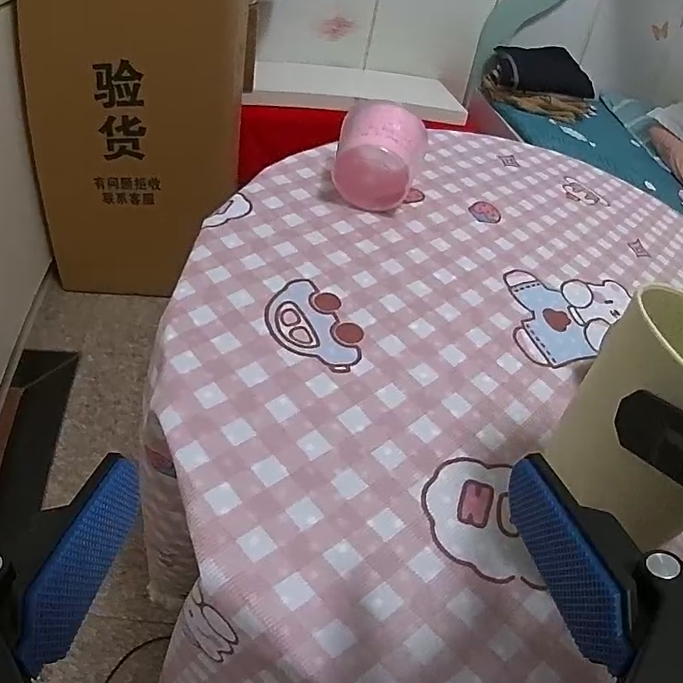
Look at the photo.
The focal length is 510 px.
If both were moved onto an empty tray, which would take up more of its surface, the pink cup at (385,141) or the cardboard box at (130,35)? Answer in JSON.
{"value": "the cardboard box"}
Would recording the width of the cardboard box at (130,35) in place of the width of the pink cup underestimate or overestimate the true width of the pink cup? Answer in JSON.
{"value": "overestimate"}
